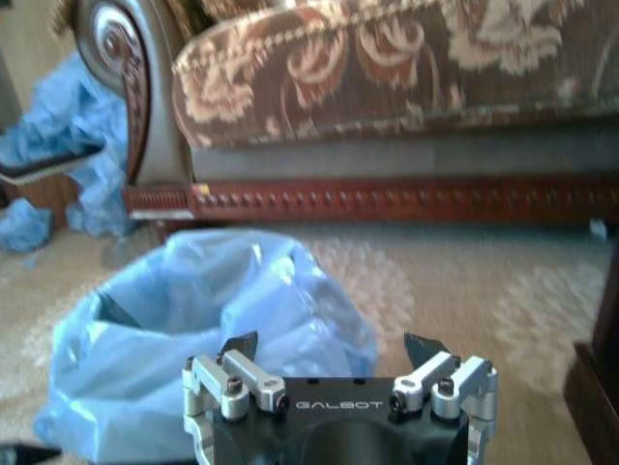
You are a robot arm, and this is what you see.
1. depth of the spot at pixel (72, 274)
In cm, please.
96.8 cm
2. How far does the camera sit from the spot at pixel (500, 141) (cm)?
69.8 cm
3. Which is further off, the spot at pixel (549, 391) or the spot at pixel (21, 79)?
the spot at pixel (21, 79)
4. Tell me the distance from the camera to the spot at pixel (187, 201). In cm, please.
94.1 cm
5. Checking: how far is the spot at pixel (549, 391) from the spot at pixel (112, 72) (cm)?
112.8 cm
